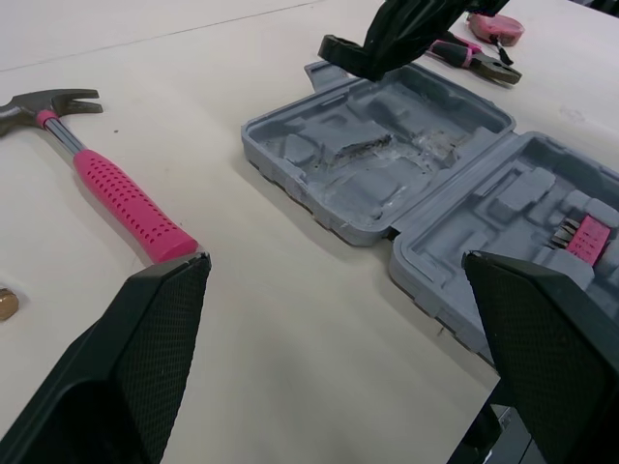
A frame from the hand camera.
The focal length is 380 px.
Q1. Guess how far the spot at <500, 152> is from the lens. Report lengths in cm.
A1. 28.0cm.

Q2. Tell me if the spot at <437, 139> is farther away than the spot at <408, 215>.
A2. Yep.

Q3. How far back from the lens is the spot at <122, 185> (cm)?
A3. 22.8cm.

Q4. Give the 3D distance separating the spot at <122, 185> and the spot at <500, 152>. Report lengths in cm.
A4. 26.1cm.

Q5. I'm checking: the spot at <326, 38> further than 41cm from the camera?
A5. Nope.

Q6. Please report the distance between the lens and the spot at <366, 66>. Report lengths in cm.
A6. 21.6cm.

